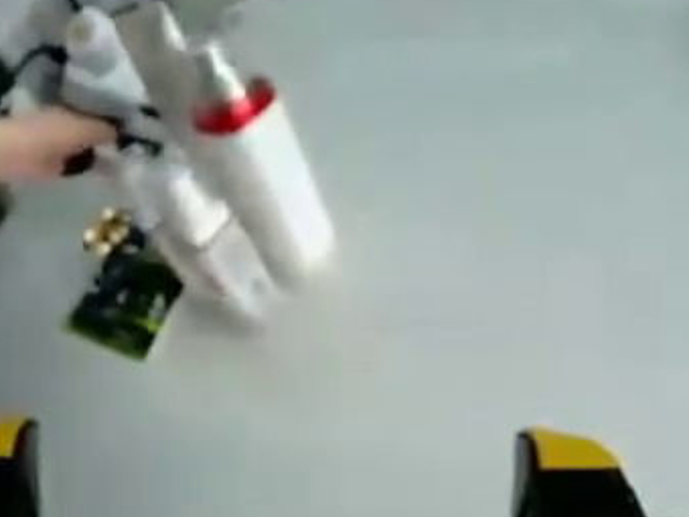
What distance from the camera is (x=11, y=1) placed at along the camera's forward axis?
2.614 m

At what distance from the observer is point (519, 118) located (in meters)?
0.333

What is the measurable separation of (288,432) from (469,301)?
0.399 feet

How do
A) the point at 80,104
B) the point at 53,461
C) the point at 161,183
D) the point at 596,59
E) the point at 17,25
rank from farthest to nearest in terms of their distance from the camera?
1. the point at 17,25
2. the point at 596,59
3. the point at 80,104
4. the point at 53,461
5. the point at 161,183

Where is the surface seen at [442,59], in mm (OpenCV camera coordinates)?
(117, -217, 436)

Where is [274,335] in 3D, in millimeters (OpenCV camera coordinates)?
(-41, 47, 255)

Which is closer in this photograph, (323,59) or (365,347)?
(365,347)

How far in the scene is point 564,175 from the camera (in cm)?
27.8

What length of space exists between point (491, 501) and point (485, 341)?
0.085 meters

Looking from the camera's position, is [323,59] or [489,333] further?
[323,59]

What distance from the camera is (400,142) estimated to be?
35.2 cm

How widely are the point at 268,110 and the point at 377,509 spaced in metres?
0.197

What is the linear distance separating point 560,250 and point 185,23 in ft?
9.353

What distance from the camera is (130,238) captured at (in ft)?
1.181

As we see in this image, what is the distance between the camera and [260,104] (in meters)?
0.197

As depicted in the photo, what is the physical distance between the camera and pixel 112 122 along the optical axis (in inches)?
10.81

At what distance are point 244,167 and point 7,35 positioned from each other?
14.522ft

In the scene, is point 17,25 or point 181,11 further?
point 17,25

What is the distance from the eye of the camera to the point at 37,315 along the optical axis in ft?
1.082

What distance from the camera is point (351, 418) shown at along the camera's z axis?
20.9 cm

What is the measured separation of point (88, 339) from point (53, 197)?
0.323 m

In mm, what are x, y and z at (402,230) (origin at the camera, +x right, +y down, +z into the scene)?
(39, -19, 286)

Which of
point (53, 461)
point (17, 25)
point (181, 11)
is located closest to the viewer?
point (53, 461)
